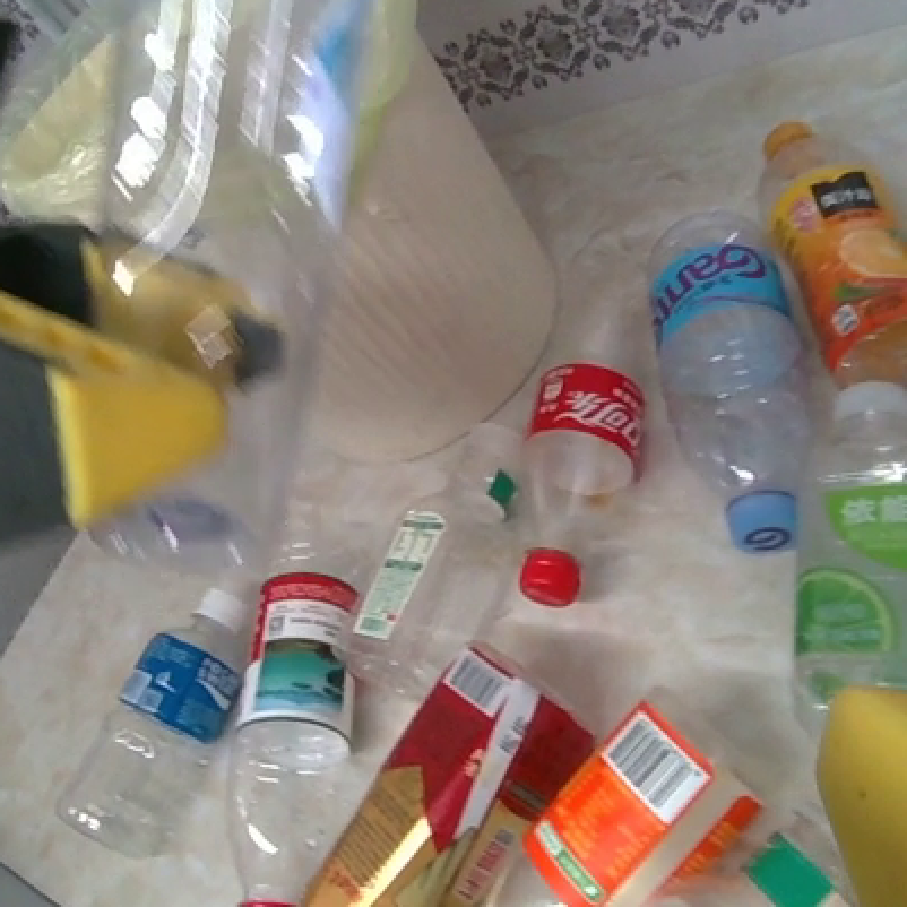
- the bottle located at <731, 374> - width: 2.6 inches
- the bottle located at <731, 374> z-depth: 17.1 inches
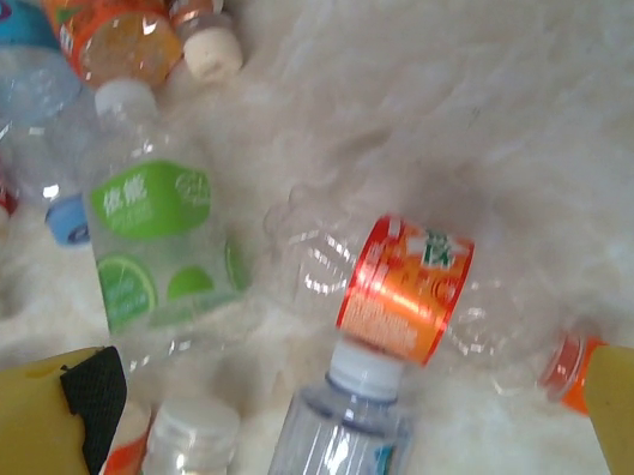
- the orange-label bottle located at <408, 280> - width: 1.6 inches
- the orange-label bottle located at <408, 280> z-depth: 7.1 inches
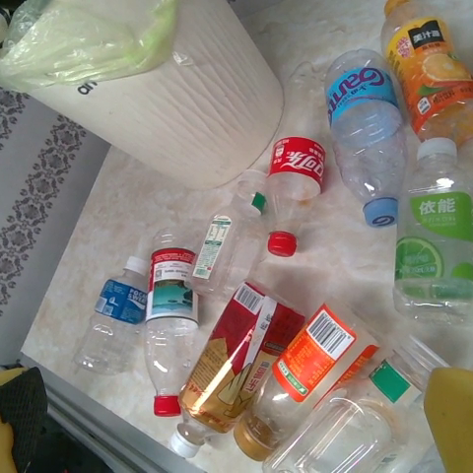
- the barcode located at <325, 330> - width: 0.9 inches
- the red label located at <299, 155> z-depth: 16.4 inches
